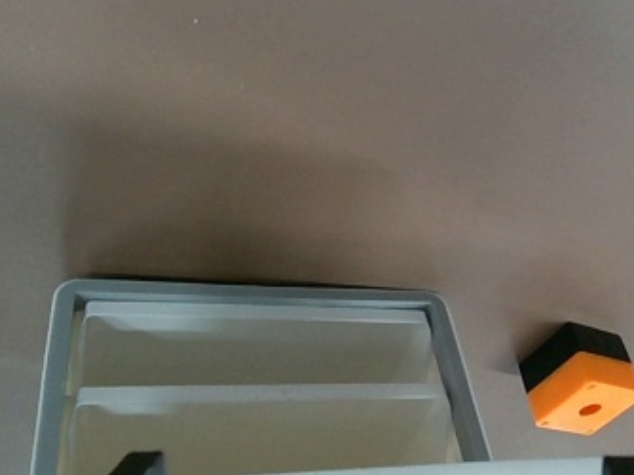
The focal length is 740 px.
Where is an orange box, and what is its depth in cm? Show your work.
Position in the image: (581, 379)
Endpoints: (530, 402), (628, 355)
Size in pixels = √((628 - 530)² + (402 - 355)²) = 109 px
Actual size ≈ 9.8 cm
Distance = focal length · actual size / size in pixels = 740 · 9.8 / 109 = 66.5 cm
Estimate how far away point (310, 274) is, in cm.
55.1
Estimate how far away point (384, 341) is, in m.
0.588
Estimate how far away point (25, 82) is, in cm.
39.2
